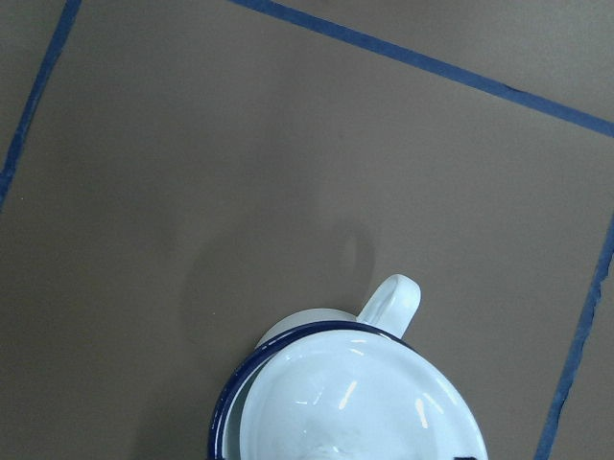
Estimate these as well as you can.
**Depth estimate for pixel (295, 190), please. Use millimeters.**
298 millimeters, roughly.

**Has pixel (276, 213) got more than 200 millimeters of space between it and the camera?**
yes

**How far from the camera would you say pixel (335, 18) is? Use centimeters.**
It's 30.3 centimeters away.

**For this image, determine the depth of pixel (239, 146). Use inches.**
I'd say 11.7 inches.

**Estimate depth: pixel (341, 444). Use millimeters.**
I'd say 200 millimeters.

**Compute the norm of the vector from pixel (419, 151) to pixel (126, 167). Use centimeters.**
Straight line: 19.6 centimeters.

